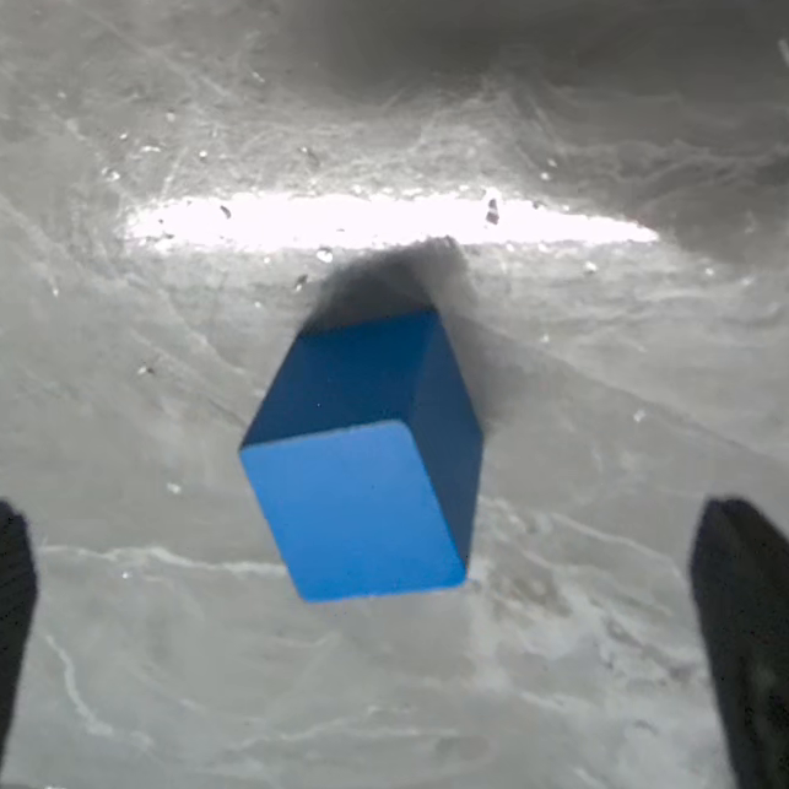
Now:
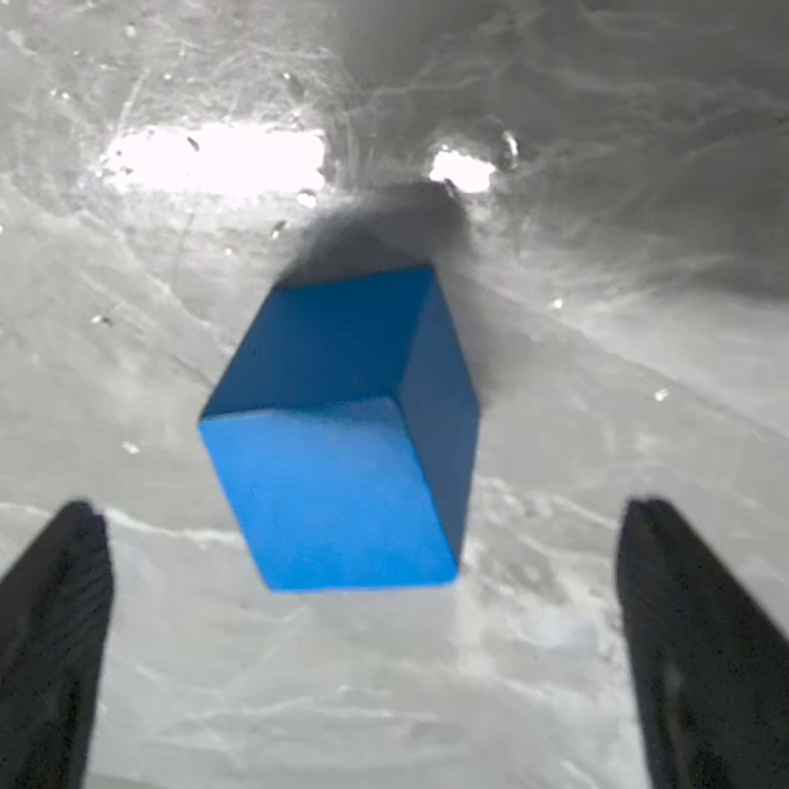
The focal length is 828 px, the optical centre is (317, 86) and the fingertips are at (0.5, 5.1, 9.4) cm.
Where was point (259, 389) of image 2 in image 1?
[288, 423]
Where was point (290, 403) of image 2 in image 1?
[315, 431]
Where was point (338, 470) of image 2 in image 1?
[359, 492]
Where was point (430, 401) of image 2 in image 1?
[439, 429]
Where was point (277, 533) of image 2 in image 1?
[309, 552]
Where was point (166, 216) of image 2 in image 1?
[202, 275]
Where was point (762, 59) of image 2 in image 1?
[701, 122]
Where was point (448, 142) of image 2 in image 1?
[444, 202]
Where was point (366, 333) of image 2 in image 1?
[379, 369]
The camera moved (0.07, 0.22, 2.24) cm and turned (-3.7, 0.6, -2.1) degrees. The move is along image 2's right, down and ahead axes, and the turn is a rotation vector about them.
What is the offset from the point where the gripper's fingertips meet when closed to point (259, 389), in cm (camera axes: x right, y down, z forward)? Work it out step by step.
In image 1: (288, 423)
Lens distortion: small, but non-square pixels can throw off triangulation
Estimated depth ≈ 11.4 cm
Right of the camera ≈ -0.8 cm
Down from the camera ≈ 3.9 cm
Offset = (right, down, depth) − fingertips = (-0.8, 3.9, 11.4) − (0.5, 5.1, 9.4) = (-1.3, -1.2, 2.0) cm
If I closed now, would that point be between the fingertips? no
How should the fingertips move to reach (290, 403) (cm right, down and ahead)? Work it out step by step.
In image 1: (315, 431)
Lens distortion: small, but non-square pixels can throw off triangulation
Estimated depth ≈ 10.9 cm
Right of the camera ≈ -0.4 cm
Down from the camera ≈ 3.9 cm
Offset = (right, down, depth) − fingertips = (-0.4, 3.9, 10.9) − (0.5, 5.1, 9.4) = (-0.9, -1.2, 1.5) cm
If I closed now, would that point be between the fingertips? no
